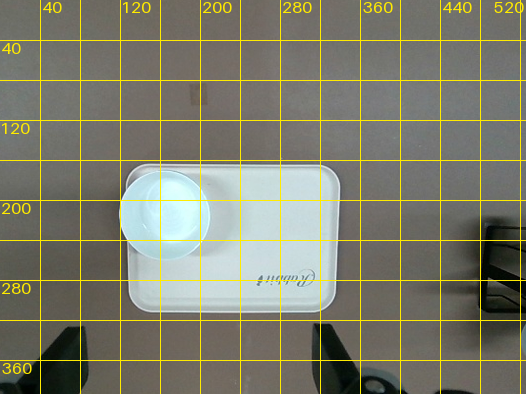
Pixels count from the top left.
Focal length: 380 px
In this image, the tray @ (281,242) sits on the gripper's right.
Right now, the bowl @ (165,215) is 386 mm from the gripper tips.
